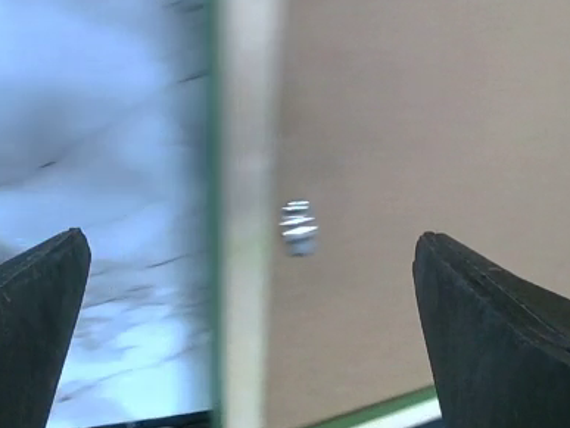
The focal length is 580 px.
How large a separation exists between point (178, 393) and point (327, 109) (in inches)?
5.06

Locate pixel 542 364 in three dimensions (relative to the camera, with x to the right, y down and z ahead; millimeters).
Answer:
(36, 21, 81)

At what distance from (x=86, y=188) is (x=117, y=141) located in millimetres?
18

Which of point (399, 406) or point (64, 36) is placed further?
point (399, 406)

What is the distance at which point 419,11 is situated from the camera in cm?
19.1

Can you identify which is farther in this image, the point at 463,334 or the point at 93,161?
the point at 93,161

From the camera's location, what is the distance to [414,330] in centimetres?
27.2

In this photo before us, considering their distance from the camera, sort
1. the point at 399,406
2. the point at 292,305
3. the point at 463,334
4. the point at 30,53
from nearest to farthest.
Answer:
the point at 463,334 → the point at 30,53 → the point at 292,305 → the point at 399,406

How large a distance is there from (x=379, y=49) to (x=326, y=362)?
0.136 metres

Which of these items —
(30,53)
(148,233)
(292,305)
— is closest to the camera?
(30,53)

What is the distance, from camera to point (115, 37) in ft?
0.513

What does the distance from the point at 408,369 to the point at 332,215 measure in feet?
0.338

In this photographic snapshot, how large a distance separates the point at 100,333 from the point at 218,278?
45 mm

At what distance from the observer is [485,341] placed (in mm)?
102

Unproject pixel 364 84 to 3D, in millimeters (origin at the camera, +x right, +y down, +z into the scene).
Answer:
(27, -45, 197)

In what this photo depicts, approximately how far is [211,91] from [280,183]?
44mm

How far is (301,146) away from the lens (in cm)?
20.0

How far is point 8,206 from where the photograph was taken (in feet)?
0.554

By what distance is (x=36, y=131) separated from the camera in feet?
0.528

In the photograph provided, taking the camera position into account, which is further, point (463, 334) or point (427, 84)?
point (427, 84)

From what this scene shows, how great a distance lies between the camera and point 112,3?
0.152 meters

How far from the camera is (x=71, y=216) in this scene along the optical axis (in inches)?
7.03

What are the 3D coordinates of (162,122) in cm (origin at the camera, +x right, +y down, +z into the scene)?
(-3.7, -2.8, 17.5)
